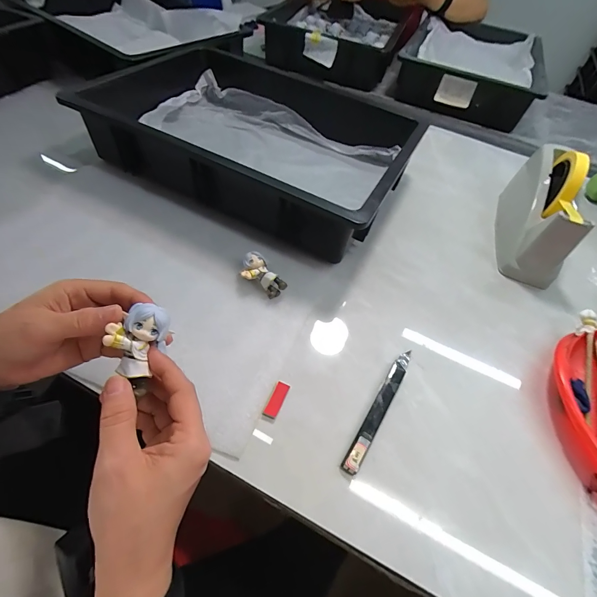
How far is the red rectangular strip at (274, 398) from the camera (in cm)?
32.0
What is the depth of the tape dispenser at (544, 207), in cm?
47.8
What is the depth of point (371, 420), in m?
0.32
